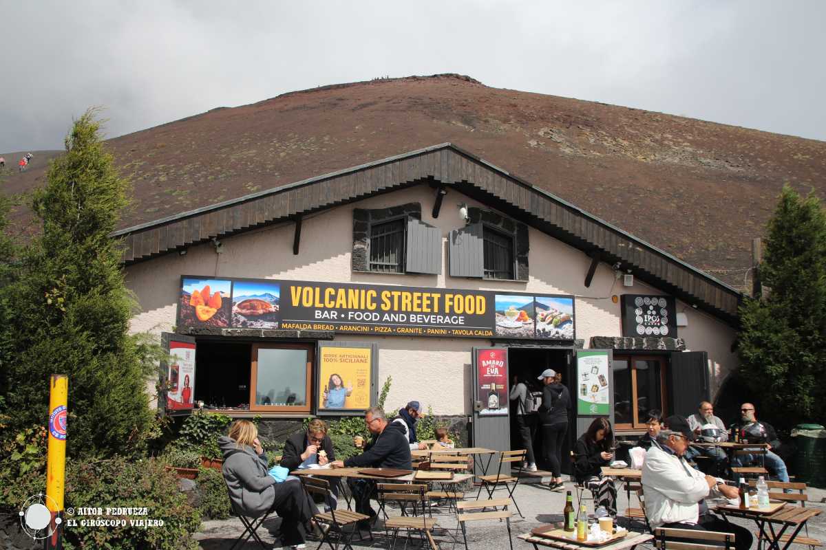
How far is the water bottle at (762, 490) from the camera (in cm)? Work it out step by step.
Endpoints: (760, 475), (764, 509)
True size: about 30.2 cm
Size in the image = sqrt((764 - 760)^2 + (509 - 475)^2) = 34 px
Focal length: about 710 px
Distance = focal length * true size / size in the image = 710 * 30.2 / 34 = 630.6 cm
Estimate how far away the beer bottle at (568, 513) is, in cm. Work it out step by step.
Endpoints: (569, 490), (569, 531)
True size: about 30.9 cm
Size in the image = 531 - 490 = 41 px
Distance = focal length * true size / size in the image = 710 * 30.9 / 41 = 535.1 cm
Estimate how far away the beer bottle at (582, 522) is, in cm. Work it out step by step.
Endpoints: (583, 505), (582, 541)
True size: about 26.4 cm
Size in the image = sqrt((583 - 582)^2 + (541 - 505)^2) = 36 px
Distance = focal length * true size / size in the image = 710 * 26.4 / 36 = 520.7 cm
